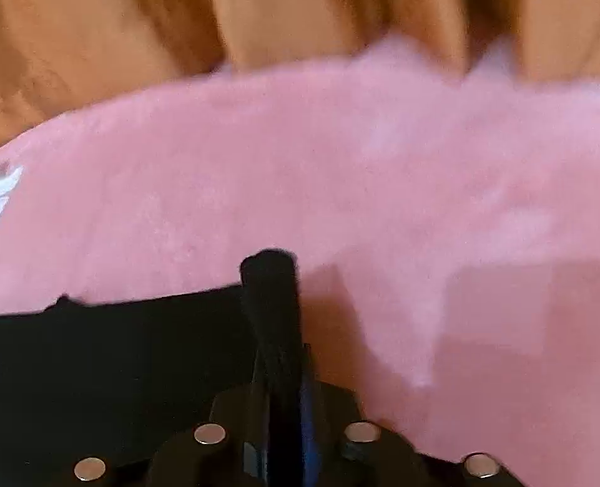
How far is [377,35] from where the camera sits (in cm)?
25.5

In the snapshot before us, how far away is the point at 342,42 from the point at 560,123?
0.153 meters

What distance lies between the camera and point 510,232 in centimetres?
15.5

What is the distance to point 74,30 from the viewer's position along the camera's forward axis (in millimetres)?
213

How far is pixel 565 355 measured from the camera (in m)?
0.120

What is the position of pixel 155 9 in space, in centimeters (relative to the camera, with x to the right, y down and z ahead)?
(-9.8, -16.2, 21.4)

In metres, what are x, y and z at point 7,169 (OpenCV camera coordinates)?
(-0.296, -0.078, 0.300)

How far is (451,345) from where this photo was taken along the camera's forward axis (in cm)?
13.8

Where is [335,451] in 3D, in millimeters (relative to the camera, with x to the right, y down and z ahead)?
(8, 44, 72)

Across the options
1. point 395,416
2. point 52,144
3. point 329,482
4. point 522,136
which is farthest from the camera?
point 52,144

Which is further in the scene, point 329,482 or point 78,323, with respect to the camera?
point 78,323

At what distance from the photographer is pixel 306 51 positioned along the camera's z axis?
244 millimetres

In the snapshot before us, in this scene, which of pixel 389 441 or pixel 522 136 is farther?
pixel 522 136

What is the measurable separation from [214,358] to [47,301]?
0.426ft

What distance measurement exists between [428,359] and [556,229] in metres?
0.088

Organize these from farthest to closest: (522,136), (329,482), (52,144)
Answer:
1. (52,144)
2. (522,136)
3. (329,482)

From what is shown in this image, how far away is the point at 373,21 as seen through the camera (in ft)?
0.795

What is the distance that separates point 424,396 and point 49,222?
26.4 cm

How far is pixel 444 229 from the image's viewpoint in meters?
0.165

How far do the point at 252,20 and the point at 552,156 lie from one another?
199 mm

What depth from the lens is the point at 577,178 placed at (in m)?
0.160

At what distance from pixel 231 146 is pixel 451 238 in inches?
5.60
